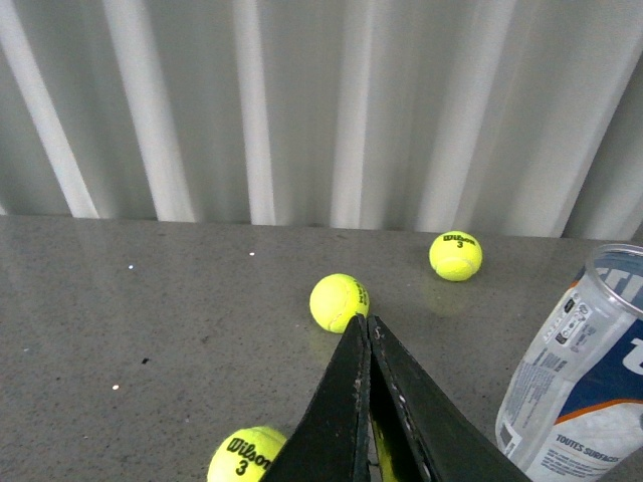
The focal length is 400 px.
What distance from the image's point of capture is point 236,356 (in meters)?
0.432

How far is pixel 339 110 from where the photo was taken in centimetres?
55.8

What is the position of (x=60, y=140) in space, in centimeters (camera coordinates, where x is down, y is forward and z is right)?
(-15.1, 56.1, -36.8)

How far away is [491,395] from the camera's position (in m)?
0.409

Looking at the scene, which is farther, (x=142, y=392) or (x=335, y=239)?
(x=335, y=239)

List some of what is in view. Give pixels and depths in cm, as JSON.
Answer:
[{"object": "can", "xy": [583, 386], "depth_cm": 25.7}]

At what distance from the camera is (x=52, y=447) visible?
0.341m

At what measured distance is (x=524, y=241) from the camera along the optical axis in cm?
66.5

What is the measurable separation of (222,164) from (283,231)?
14.2cm

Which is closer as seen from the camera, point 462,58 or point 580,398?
point 580,398

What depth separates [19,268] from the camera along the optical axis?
54.0 cm

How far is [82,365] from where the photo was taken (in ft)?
1.355

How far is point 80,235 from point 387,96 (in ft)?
1.642

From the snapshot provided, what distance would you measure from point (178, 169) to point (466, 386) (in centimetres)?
48.6

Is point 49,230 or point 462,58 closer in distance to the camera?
point 462,58

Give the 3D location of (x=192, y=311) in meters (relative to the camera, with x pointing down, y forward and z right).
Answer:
(0.079, 0.486, -0.156)

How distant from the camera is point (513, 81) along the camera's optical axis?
540 millimetres

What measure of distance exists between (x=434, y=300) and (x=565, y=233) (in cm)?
32.9
